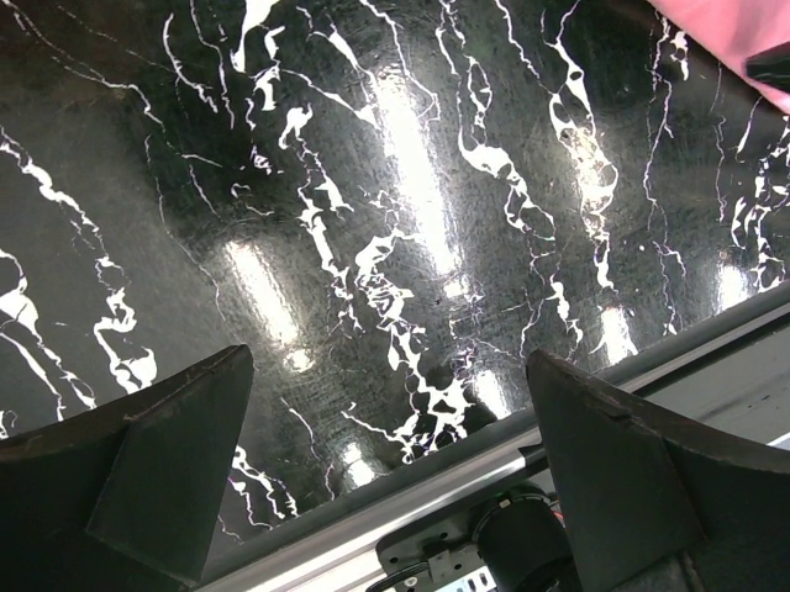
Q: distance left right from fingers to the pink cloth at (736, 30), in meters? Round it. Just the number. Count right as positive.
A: +0.18
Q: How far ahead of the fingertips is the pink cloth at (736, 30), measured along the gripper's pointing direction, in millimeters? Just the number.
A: 195
